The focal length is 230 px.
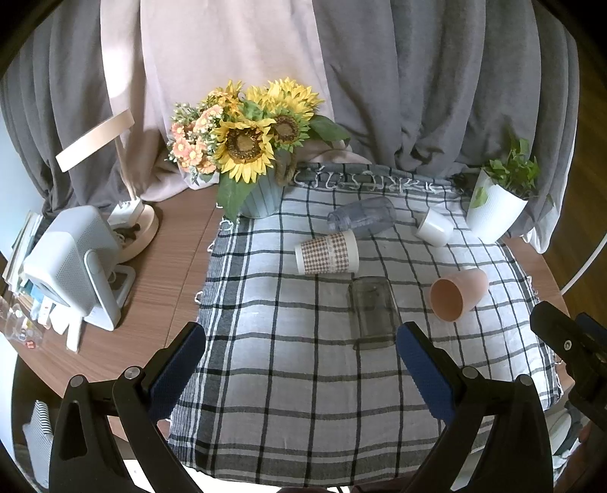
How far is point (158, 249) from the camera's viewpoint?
44.0cm

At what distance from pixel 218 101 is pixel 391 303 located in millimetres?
417

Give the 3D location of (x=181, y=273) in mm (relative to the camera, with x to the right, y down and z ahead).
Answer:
(-225, 30, 400)

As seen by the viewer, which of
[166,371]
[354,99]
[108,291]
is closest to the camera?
[166,371]

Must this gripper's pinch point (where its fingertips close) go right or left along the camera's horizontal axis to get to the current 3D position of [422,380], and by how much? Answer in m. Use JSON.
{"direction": "right", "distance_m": 0.051}

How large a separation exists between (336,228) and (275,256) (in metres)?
0.120

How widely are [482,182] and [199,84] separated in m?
0.639

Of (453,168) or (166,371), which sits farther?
(453,168)

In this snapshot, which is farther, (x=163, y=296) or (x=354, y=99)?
(x=354, y=99)

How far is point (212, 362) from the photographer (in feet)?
0.953

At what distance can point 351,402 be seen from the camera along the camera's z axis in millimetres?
258

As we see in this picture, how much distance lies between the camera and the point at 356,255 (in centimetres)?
34.5

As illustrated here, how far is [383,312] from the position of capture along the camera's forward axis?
343 millimetres

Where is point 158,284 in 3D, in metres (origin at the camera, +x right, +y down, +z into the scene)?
(-0.269, 0.051, 0.382)

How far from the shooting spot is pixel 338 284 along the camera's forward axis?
37.8cm

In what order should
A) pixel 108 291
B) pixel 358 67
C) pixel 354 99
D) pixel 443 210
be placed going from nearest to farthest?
pixel 108 291 < pixel 358 67 < pixel 354 99 < pixel 443 210

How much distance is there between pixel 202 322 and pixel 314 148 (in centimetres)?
45.0

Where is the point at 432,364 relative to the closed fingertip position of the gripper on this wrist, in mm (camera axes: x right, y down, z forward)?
(51, 6, -58)

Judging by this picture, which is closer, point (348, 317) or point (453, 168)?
point (348, 317)

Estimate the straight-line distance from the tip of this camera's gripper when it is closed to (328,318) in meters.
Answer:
0.220

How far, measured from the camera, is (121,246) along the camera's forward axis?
0.333 meters

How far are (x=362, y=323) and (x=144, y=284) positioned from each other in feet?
1.324

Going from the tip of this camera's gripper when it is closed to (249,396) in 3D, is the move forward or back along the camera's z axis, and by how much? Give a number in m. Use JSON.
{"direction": "forward", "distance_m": 0.132}

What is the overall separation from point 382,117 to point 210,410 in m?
0.616

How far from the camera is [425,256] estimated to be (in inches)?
16.47

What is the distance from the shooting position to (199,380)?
0.272m

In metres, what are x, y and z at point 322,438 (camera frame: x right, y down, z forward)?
(0.027, 0.226, 0.227)
